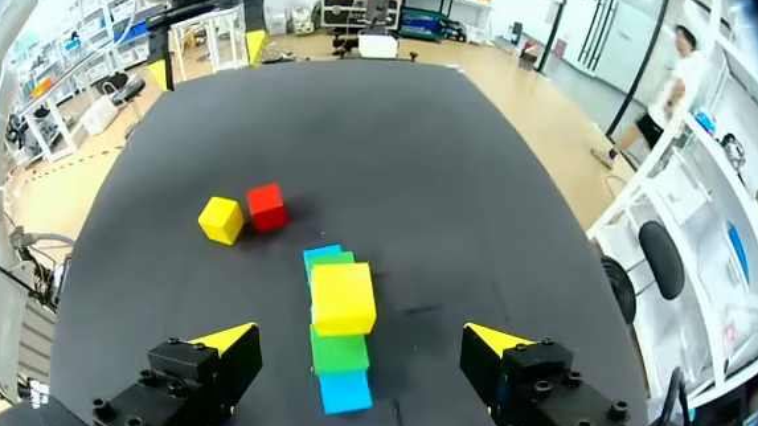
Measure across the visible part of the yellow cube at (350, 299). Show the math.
True size ~ 2.9 cm
Endpoints: (313, 301), (374, 298)
Size in the image = sqrt((374 - 313)**2 + (301 - 298)**2) = 61 px
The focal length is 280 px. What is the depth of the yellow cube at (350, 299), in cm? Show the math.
Depth = focal length * true size / size in the image = 280 * 2.9 / 61 = 13.3 cm
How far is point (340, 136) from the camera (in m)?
0.350
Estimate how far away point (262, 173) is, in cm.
29.8
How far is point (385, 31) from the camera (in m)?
2.054
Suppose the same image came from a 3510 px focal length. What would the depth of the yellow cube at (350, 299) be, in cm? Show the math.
Depth = focal length * true size / size in the image = 3510 * 2.9 / 61 = 166.9 cm
